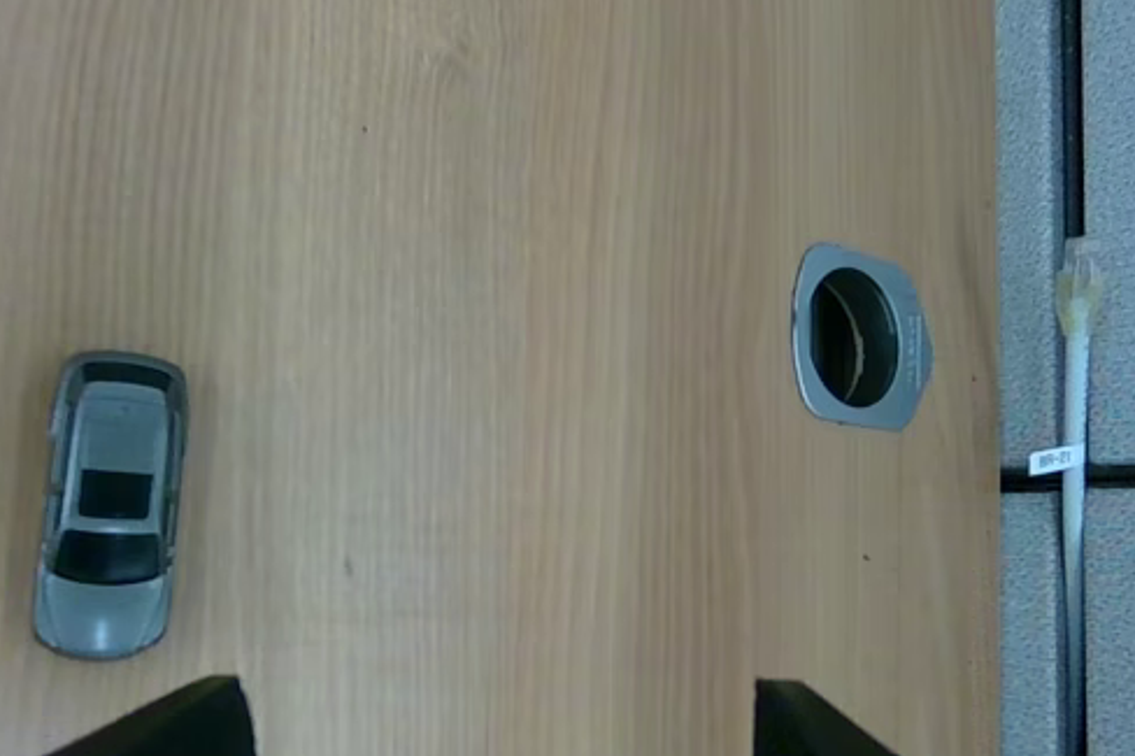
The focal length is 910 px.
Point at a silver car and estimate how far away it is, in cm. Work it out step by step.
Location: (108, 498)
Opposite edges: (97, 656), (124, 355)
Size in pixels = √((124 − 97)² + (656 − 355)²) = 302 px
Physical size ≈ 6.6 cm
Depth = focal length × physical size ÷ size in pixels = 910 × 6.6 ÷ 302 = 19.9 cm
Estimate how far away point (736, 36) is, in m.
0.34
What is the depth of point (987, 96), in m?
0.43
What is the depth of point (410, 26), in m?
0.26
